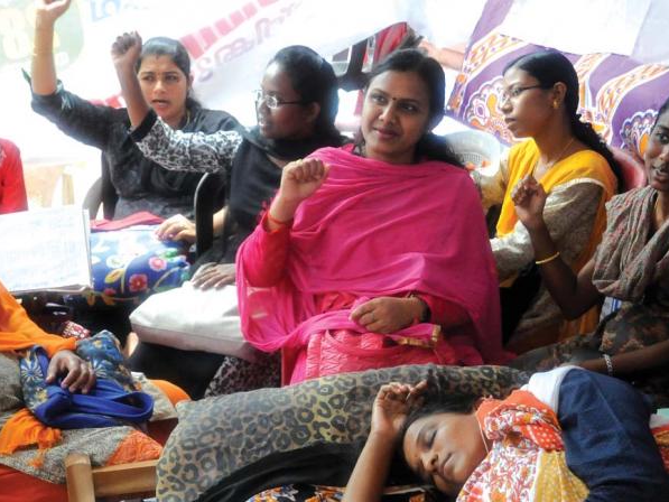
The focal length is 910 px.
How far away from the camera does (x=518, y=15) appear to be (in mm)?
3447

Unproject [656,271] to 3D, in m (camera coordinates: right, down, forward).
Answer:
(0.78, 0.05, 2.19)

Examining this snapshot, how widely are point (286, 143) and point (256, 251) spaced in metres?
0.49

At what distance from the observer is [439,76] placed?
242 cm

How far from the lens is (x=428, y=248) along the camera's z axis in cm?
234

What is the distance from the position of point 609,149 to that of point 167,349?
4.68 feet

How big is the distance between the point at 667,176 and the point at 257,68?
190 cm

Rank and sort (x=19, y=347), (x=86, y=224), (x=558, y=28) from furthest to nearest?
(x=558, y=28), (x=86, y=224), (x=19, y=347)

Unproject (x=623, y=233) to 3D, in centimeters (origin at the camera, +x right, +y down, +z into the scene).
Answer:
(74, -4, 234)

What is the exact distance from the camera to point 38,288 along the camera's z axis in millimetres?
2402

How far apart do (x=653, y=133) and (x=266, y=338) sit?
3.63 ft

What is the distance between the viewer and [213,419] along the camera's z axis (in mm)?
1774

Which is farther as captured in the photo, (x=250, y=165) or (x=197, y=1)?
(x=197, y=1)

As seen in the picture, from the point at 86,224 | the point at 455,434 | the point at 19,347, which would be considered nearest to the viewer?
the point at 455,434

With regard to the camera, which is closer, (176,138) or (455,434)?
(455,434)

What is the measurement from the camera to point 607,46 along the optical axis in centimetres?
309

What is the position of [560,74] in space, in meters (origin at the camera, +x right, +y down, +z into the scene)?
(0.67, -0.52, 2.68)

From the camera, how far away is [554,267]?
2.44 metres

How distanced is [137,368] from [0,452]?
30.6 inches

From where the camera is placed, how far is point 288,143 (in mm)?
2715

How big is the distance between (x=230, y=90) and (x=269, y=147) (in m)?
1.03

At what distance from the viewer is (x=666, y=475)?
1.42 m

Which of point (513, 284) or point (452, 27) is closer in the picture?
point (513, 284)
